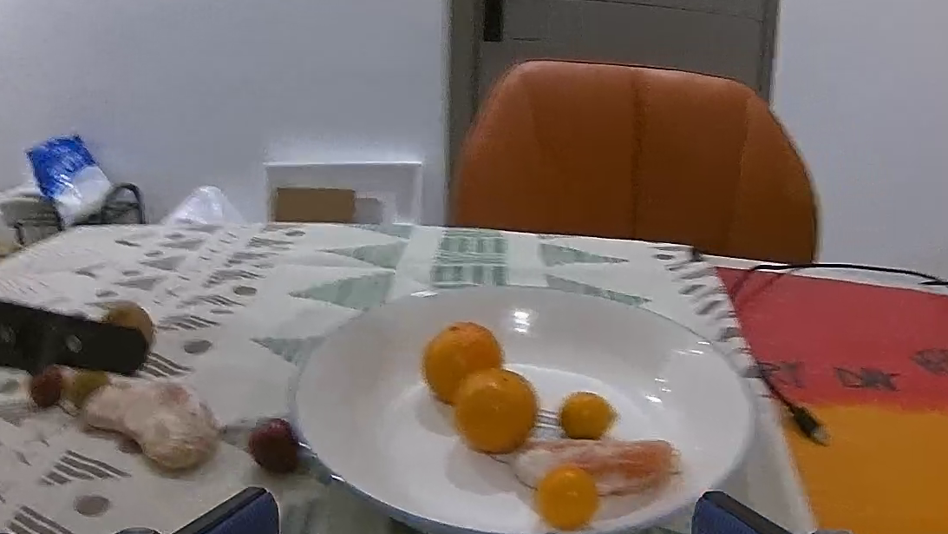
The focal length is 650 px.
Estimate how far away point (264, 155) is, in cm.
180.6
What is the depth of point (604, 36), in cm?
158.9
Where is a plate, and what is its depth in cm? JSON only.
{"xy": [364, 410], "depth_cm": 30.8}
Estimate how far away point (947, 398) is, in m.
0.359
